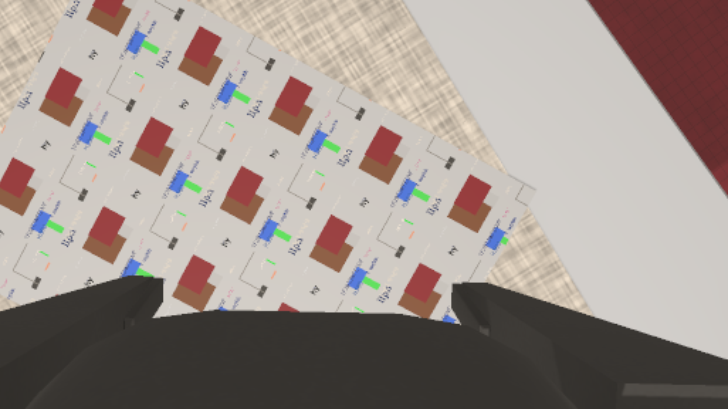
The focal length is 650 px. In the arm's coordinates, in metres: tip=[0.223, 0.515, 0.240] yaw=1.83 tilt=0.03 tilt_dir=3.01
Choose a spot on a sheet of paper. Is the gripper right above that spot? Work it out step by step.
Sheet of paper: pixel (219, 173)
Going straight down, the gripper lands at: (304, 167)
Offset right in the image ≈ -0.050 m
Offset up in the image ≈ -0.004 m
Image right, in the arm's axes = (cos(yaw), sin(yaw)) = (cos(1.83), sin(1.83)) = (-0.256, 0.967)
Image up, in the arm's axes = (-sin(yaw), cos(yaw)) = (-0.967, -0.256)
Move = offset right × image right + offset up × image up = -0.050 × (-0.256, 0.967) + (-0.004) × (-0.967, -0.256) = (0.017, -0.047) m
Target = tip + move = (0.223, 0.515) + (0.017, -0.047) = (0.240, 0.468) m
Distance to move = √(0.017² + (-0.047)²) = 0.050 m
Lined up (within 0.02 m)? 0.050 ≥ 0.02, so no
